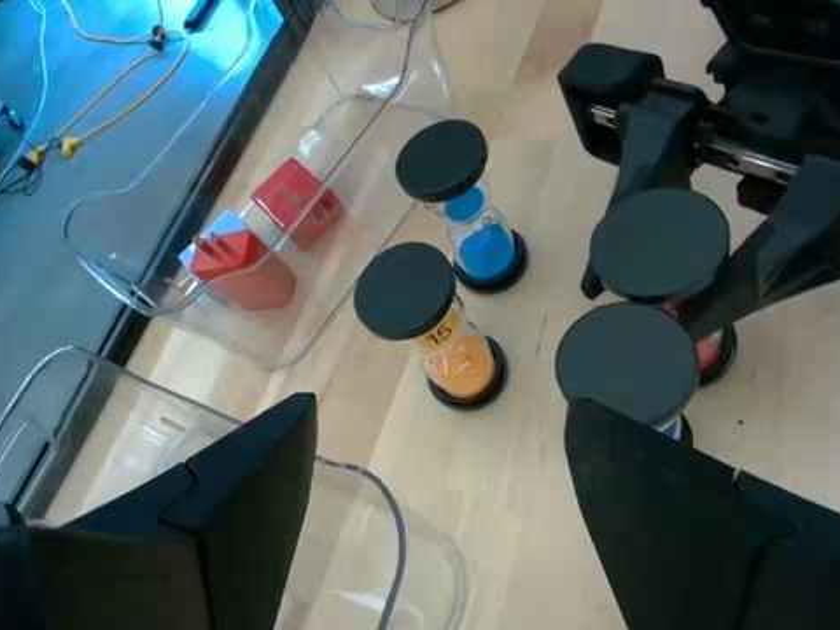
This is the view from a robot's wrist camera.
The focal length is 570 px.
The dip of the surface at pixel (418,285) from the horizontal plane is 0 deg.
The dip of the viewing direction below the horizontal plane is 54 deg.
